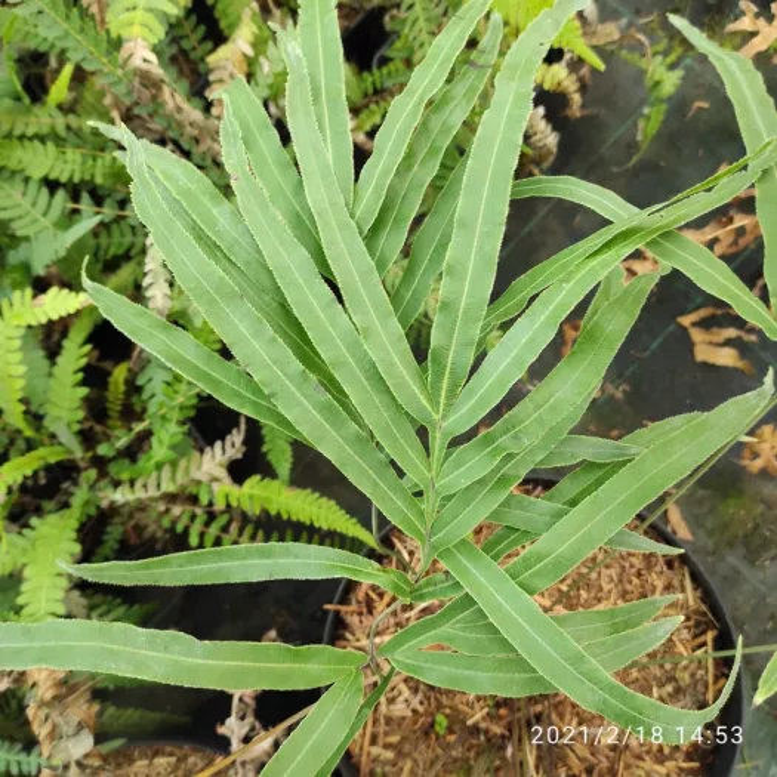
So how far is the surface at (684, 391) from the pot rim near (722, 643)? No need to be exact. 17 cm
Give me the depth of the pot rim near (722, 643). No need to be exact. 49 cm
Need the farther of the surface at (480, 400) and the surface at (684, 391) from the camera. the surface at (684, 391)
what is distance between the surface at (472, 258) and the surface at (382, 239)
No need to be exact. 5 cm
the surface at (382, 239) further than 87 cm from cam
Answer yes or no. no
